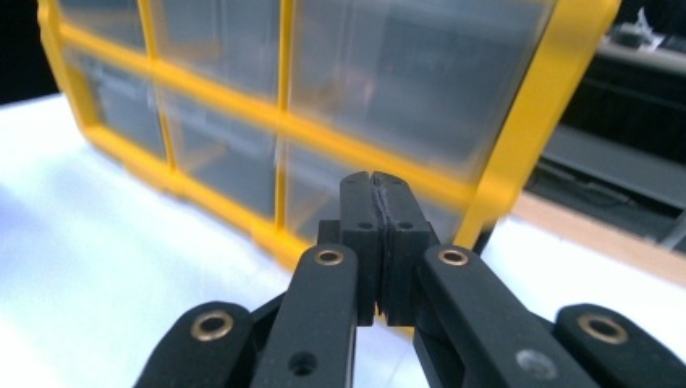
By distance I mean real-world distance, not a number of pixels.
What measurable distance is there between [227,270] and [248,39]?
0.162 meters

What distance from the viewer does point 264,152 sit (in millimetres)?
232

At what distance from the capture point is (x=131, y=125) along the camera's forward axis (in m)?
0.318

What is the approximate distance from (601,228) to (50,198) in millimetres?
556

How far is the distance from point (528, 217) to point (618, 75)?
4.205 ft

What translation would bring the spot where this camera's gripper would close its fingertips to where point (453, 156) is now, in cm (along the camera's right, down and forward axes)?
(4.4, -2.5, 5.6)

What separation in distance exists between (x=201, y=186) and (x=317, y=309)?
0.265 meters

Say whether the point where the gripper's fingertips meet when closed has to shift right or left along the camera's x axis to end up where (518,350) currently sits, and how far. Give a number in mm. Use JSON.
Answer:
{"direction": "right", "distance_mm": 17}

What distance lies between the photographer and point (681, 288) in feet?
1.011

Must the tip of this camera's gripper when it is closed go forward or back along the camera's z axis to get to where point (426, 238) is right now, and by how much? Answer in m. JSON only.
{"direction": "back", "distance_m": 0.030}

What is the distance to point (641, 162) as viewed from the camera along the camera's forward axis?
1335 mm

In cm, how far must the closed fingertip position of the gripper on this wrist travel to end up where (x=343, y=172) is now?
9.3

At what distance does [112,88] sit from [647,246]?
22.14 inches

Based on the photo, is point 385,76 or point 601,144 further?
point 601,144

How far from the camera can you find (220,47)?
21.7cm

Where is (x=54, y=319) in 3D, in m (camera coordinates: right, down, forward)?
(-0.179, 0.078, 0.217)

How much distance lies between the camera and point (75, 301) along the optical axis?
227 mm

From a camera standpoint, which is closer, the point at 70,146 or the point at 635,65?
the point at 70,146

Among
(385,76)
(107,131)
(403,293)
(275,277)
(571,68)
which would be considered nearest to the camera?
(403,293)

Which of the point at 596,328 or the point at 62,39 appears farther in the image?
the point at 62,39

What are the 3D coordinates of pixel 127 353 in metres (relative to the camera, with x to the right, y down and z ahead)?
(-0.127, 0.094, 0.206)

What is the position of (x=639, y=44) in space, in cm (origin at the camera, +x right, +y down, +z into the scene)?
(101.4, -51.0, 119.1)

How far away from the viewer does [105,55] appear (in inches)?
10.92

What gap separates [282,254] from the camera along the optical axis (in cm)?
25.9

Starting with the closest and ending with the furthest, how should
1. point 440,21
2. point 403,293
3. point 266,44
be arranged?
point 403,293 → point 440,21 → point 266,44

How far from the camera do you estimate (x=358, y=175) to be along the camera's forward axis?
0.127 m

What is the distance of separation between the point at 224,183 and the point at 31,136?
257 mm
